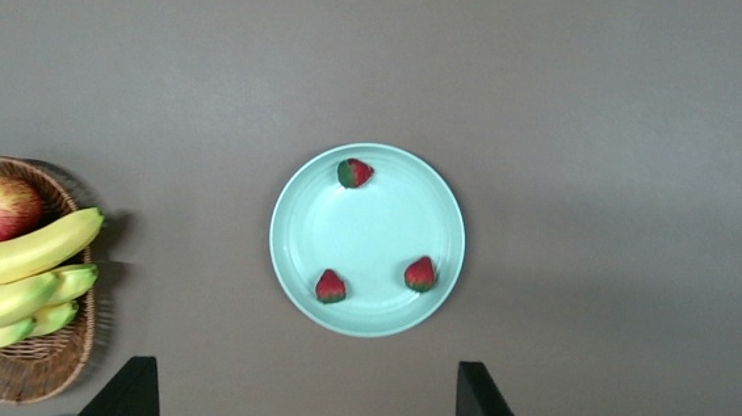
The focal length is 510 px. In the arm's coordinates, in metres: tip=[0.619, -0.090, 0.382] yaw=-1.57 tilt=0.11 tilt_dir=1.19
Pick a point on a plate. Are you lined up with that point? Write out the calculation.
Plate: at (367, 231)
Spot straight below the gripper: (367, 240)
Gap right in the picture ~ 0.000 m
Gap up in the picture ~ 0.009 m
Picture right, in the arm's axes = (cos(yaw), sin(yaw)) = (cos(-1.57), sin(-1.57)) = (0.001, -1.000)
Picture up, in the arm's axes = (-sin(yaw), cos(yaw)) = (1.000, 0.001)
Move = gap right * picture right + gap up * picture up = 0.000 * (0.001, -1.000) + 0.009 * (1.000, 0.001) = (0.009, 0.000) m
New position = tip + move = (0.619, -0.090) + (0.009, 0.000) = (0.628, -0.090) m
Distance to move = sqrt(0.009**2 + 0.000**2) = 0.009 m
Lined up (within 0.02 m)? 0.009 < 0.02, so yes
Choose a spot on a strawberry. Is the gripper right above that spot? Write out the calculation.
Strawberry: at (352, 172)
Spot straight below the gripper: (367, 240)
Gap right in the picture ~ -0.012 m
Gap up in the picture ~ 0.072 m
Picture right, in the arm's axes = (cos(yaw), sin(yaw)) = (cos(-1.57), sin(-1.57)) = (0.001, -1.000)
Picture up, in the arm's axes = (-sin(yaw), cos(yaw)) = (1.000, 0.001)
Move = gap right * picture right + gap up * picture up = -0.012 * (0.001, -1.000) + 0.072 * (1.000, 0.001) = (0.072, 0.012) m
New position = tip + move = (0.619, -0.090) + (0.072, 0.012) = (0.691, -0.078) m
Distance to move = sqrt(0.072**2 + 0.012**2) = 0.073 m
Lined up (within 0.02 m)? 0.073 >= 0.02, so no
